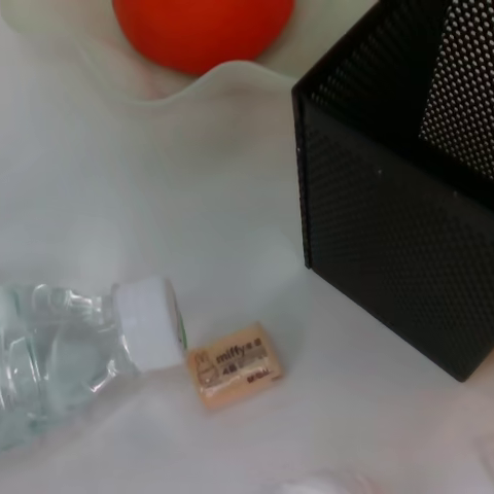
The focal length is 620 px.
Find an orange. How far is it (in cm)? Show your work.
Position in the image: (190, 36)
Edge pixels: (127, 37), (277, 37)
Apparent span = 277 - 127 = 150 px
Real span ~ 7.1 cm
Distance = focal length * real span / apparent span = 620 * 7.1 / 150 = 29.3 cm
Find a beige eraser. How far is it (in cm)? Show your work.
Position in the image: (238, 365)
Edge pixels: (194, 383), (273, 351)
Apparent span = sqrt((273 - 194)**2 + (383 - 351)**2) = 85 px
Real span ~ 3.1 cm
Distance = focal length * real span / apparent span = 620 * 3.1 / 85 = 22.6 cm
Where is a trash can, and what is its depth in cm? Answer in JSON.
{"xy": [400, 110], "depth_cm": 22.0}
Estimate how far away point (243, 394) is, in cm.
23.1
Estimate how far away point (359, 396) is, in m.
0.227
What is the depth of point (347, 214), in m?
0.185
